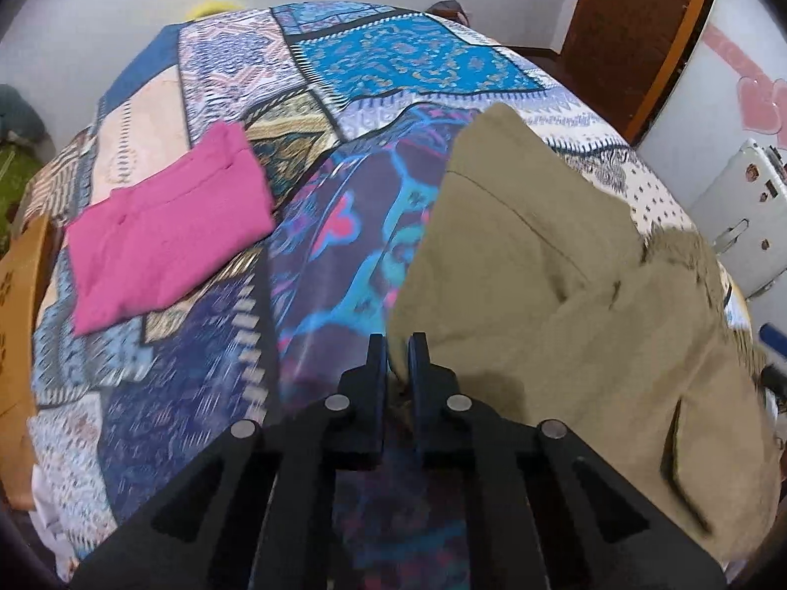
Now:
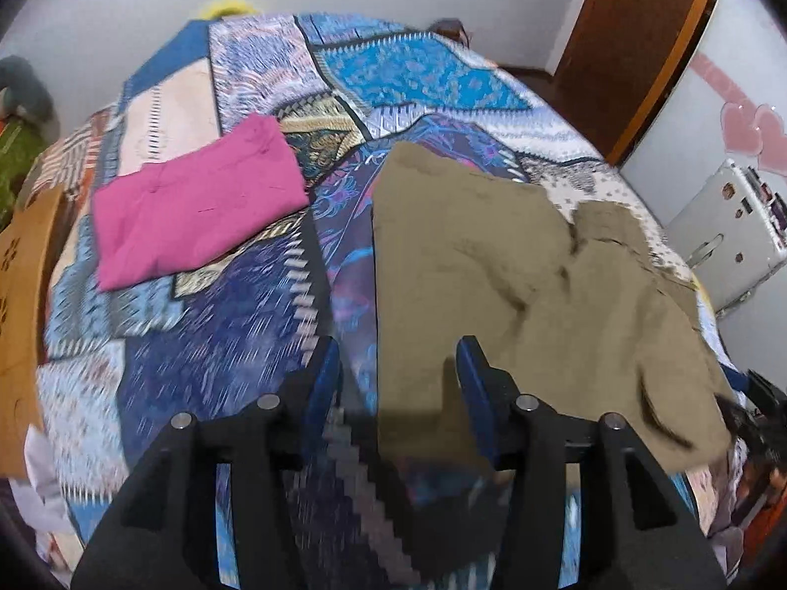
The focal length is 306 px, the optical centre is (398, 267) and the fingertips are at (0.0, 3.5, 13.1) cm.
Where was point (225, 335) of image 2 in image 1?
[181, 405]
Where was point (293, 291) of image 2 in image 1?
[242, 361]
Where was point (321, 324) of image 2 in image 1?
[271, 413]
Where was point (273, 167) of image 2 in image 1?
[237, 186]
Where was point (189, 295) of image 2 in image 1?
[158, 340]
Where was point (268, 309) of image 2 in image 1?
[216, 382]
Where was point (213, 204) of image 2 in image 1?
[177, 234]
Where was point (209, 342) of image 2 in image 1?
[170, 407]
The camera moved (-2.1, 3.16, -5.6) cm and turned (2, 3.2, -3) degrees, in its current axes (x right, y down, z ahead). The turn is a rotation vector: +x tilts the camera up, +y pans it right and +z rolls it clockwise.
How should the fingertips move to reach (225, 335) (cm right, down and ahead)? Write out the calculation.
Same point in image 1: (181, 405)
Lens distortion: too large to triangulate
Depth by eye ≈ 17.6 cm
Right of the camera ≈ -11.4 cm
Down from the camera ≈ 4.5 cm
From the fingertips = (right, down, depth) - fingertips = (-11.4, 4.5, 17.6) - (0.0, 3.5, 13.1) = (-11.4, 1.0, 4.5) cm
Between the fingers? no
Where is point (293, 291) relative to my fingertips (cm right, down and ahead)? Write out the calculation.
Same point in image 1: (242, 361)
Lens distortion: too large to triangulate
Depth by eye ≈ 17.9 cm
Right of the camera ≈ -6.4 cm
Down from the camera ≈ 1.5 cm
From the fingertips = (right, down, depth) - fingertips = (-6.4, 1.5, 17.9) - (0.0, 3.5, 13.1) = (-6.4, -2.0, 4.8) cm
Between the fingers? no
